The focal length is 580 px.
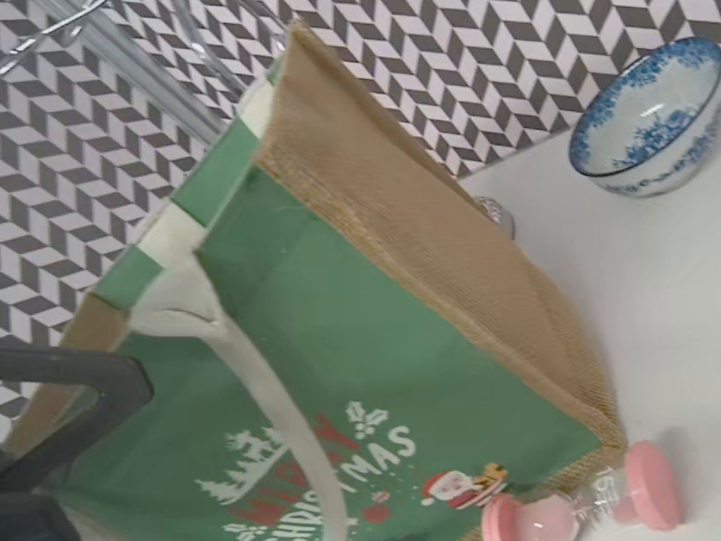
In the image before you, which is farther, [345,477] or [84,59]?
[84,59]

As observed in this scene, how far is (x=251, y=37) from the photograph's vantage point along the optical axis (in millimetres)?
748

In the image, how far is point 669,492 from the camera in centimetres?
25.0

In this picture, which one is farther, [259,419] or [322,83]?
[322,83]

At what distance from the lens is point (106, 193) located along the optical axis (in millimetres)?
815

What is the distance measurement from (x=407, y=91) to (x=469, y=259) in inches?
16.78

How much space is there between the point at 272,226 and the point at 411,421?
0.12 meters

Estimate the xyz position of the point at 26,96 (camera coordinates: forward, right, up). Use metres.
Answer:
(0.784, -0.365, 0.174)

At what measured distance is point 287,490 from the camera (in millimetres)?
297

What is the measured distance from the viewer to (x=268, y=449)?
0.924 ft

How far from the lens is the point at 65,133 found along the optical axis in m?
0.80

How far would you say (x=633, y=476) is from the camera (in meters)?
0.25

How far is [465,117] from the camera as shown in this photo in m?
0.67

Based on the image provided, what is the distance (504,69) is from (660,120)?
0.19 metres

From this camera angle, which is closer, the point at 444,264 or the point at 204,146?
the point at 444,264

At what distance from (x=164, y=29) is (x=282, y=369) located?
639mm

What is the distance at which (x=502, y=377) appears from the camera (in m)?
0.29

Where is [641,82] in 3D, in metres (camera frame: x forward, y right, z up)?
(0.467, 0.235, 0.146)

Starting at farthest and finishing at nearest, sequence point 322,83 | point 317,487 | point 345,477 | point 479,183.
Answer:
point 479,183, point 322,83, point 345,477, point 317,487

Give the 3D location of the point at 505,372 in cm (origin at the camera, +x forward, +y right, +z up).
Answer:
(29.0, 7.7, -5.0)

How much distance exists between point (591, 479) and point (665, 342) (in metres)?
0.09

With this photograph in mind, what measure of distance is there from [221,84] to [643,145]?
549mm

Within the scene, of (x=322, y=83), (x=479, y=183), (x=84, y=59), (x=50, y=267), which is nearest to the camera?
(x=322, y=83)
